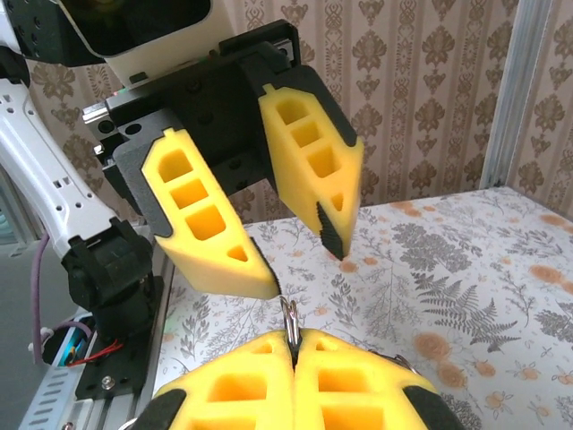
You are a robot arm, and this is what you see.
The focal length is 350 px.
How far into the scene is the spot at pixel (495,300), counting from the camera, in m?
0.466
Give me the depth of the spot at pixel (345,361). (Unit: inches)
2.8
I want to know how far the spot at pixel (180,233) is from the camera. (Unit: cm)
11.0
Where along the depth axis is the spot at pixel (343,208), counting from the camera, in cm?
11.7
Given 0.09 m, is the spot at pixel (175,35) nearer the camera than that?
no
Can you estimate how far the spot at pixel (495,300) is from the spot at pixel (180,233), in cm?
48.6
